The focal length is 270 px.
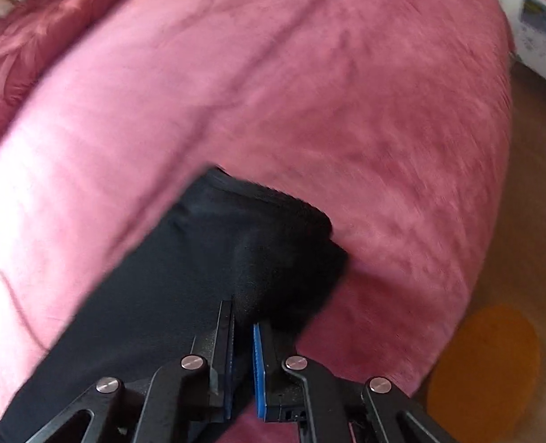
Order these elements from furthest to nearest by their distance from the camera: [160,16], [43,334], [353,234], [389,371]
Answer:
[160,16]
[43,334]
[353,234]
[389,371]

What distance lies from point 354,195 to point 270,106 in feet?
0.386

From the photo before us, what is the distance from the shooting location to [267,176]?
0.213 meters

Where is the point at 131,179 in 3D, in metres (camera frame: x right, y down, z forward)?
(-0.145, -0.045, 0.253)

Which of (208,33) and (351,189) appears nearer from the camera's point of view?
(351,189)

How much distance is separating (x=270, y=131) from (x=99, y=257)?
8.04 inches

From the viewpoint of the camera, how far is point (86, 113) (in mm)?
349

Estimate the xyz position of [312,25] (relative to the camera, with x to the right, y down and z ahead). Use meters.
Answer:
(0.057, -0.246, 0.278)

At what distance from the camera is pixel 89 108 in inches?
13.91

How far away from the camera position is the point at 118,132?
0.960 ft

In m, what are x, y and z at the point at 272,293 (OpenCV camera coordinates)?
(0.000, 0.040, 0.150)

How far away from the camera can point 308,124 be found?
0.221 m

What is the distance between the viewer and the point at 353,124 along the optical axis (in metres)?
0.211

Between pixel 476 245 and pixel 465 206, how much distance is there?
0.029 meters

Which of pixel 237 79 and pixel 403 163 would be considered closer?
pixel 403 163

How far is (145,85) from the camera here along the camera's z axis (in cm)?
31.7

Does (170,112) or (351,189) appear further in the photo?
(170,112)

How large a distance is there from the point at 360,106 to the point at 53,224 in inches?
15.07

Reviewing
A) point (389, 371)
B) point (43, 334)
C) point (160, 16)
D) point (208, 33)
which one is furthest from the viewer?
point (160, 16)

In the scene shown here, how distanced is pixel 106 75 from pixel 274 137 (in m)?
0.397

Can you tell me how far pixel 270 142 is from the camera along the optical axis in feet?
0.736

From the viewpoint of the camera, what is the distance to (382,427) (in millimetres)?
46

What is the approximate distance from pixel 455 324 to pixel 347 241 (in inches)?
3.80
